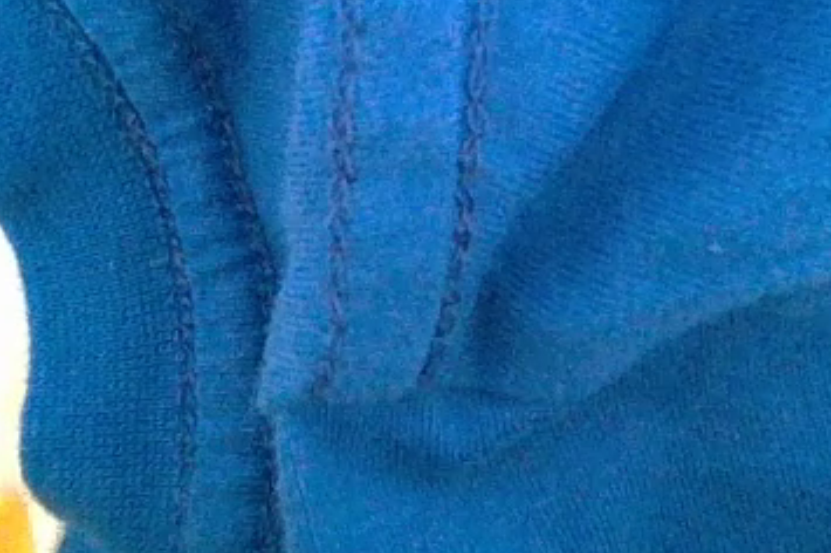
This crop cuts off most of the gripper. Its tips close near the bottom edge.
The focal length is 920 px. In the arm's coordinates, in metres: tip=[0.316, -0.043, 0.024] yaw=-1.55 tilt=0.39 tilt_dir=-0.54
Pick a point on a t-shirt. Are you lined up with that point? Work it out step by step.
T-shirt: pixel (485, 357)
Where the gripper would land: (472, 538)
Offset right in the picture ≈ -0.001 m
Offset up in the picture ≈ 0.021 m
Picture right, in the arm's axes = (cos(yaw), sin(yaw)) = (cos(-1.55), sin(-1.55)) = (0.021, -1.000)
Picture up, in the arm's axes = (-sin(yaw), cos(yaw)) = (1.000, 0.021)
Move = offset right × picture right + offset up × picture up = -0.001 × (0.021, -1.000) + 0.021 × (1.000, 0.021) = (0.021, 0.001) m
Target = tip + move = (0.316, -0.043) + (0.021, 0.001) = (0.337, -0.042) m
Length of the move = √(0.021² + 0.001²) = 0.021 m
Lined up (within 0.02 m)? 0.021 ≥ 0.02, so no
